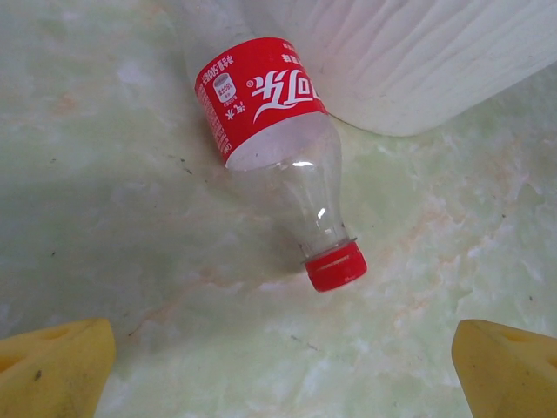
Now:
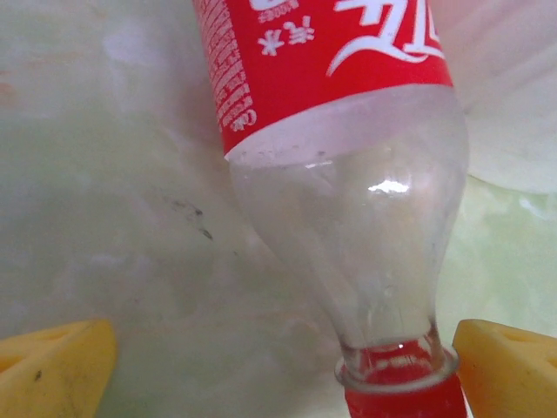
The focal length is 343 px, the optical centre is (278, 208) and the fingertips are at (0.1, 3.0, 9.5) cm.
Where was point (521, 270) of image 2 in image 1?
[382, 186]
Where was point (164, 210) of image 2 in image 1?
[162, 159]
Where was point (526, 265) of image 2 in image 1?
[384, 184]
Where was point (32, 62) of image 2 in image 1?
[80, 86]
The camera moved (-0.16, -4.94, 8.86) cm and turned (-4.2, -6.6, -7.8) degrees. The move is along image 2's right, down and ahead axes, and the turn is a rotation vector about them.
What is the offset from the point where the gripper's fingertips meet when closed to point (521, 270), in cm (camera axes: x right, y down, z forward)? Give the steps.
Match in image 1: (382, 186)
Lens distortion: small
Without the rotation = (382, 186) rotated by (4.2, 6.6, 7.8) degrees = (432, 177)
Shift in y = 177 - 270 = -93 px
Pixels from centre = 177 - 208 = -31 px
Depth = (focal length * move down - pixels from centre * move ahead) / shift = (343 * (-4.94) - (-31) * 8.86) / (-93) = (-1694.42 - (-274.66)) / (-93) = -1419.76 / (-93) = 15.3 cm
Right of the camera ≈ 11.0 cm
Down from the camera ≈ 2.8 cm
Offset = (right, down, depth) - fingertips = (11.0, 2.8, 15.3) - (0.1, 3.0, 9.5) = (10.9, -0.2, 5.8) cm
Would the fingertips close on that exact spot? no
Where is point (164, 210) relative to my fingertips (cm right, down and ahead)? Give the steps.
Match in image 1: (162, 159)
Lens distortion: small
Without the rotation = (162, 159) rotated by (4.2, 6.6, 7.8) degrees = (212, 122)
Shift in y = 122 - 210 = -88 px
Pixels from centre = 122 - 208 = -86 px
Depth = (focal length * move down - pixels from centre * move ahead) / shift = (343 * (-4.94) - (-86) * 8.86) / (-88) = (-1694.42 - (-761.96)) / (-88) = -932.46 / (-88) = 10.6 cm
Right of the camera = (x - centre x) * depth / focal length = (164 - 278) * 10.6 / 343 = -3.5 cm
Down from the camera = (y - centre y) * depth / focal length = (210 - 208) * 10.6 / 343 = 0.1 cm
Offset = (right, down, depth) - fingertips = (-3.5, 0.1, 10.6) - (0.1, 3.0, 9.5) = (-3.6, -2.9, 1.1) cm
Would the fingertips close on that exact spot? no
